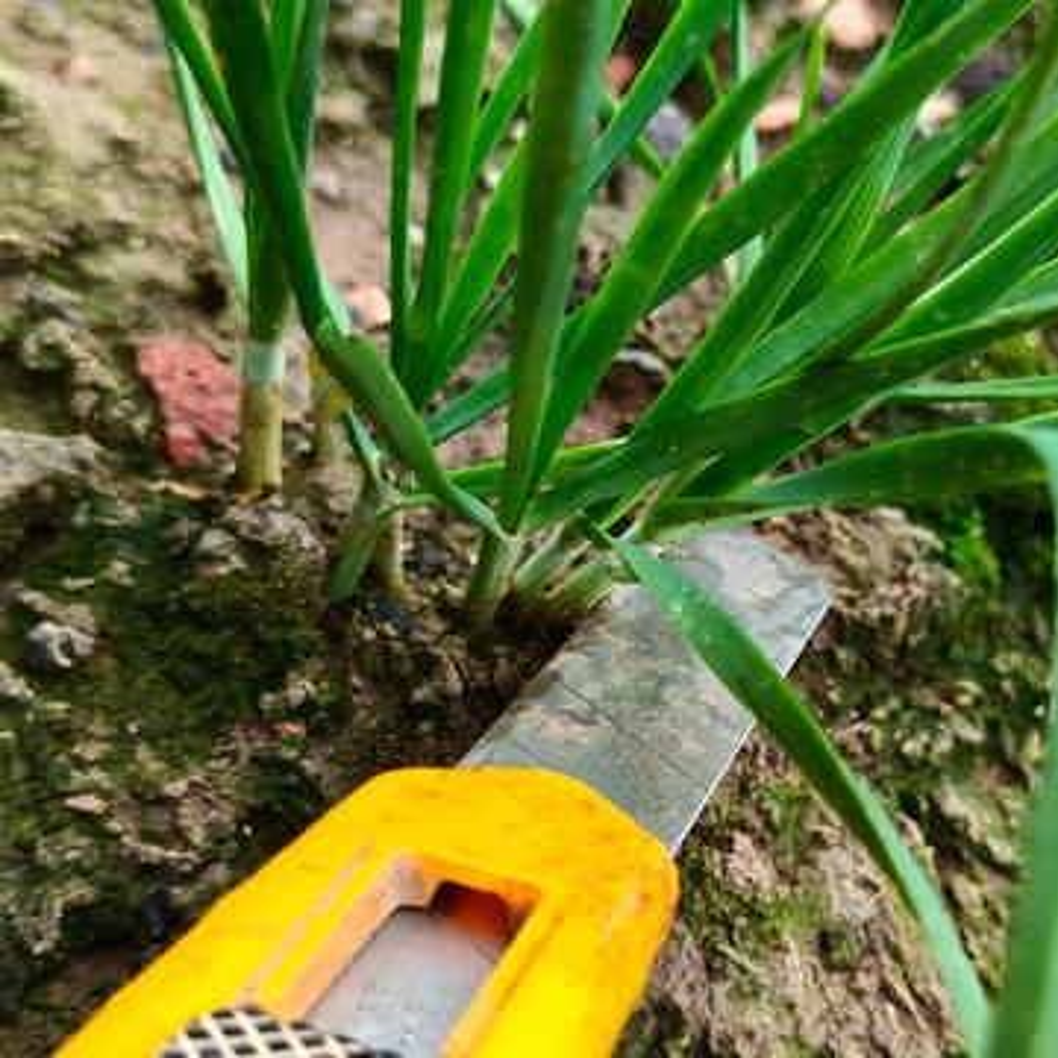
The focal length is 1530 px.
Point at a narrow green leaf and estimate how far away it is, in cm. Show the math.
Position in the image: (656, 242)
Edge pixels: (539, 465), (803, 30)
Size in the image = √((803 - 539)² + (465 - 30)²) = 509 px
Physical size ≈ 5.2 cm
Depth = focal length × physical size / size in the image = 1530 × 5.2 / 509 = 15.6 cm
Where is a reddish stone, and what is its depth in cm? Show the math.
Position in the image: (192, 398)
Edge pixels: (168, 339), (210, 454)
Size in the image = √((210 - 168)² + (454 - 339)²) = 122 px
Physical size ≈ 1.7 cm
Depth = focal length × physical size / size in the image = 1530 × 1.7 / 122 = 21.3 cm
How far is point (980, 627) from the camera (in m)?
0.248
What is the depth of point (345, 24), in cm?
25.9
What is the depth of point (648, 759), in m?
0.197
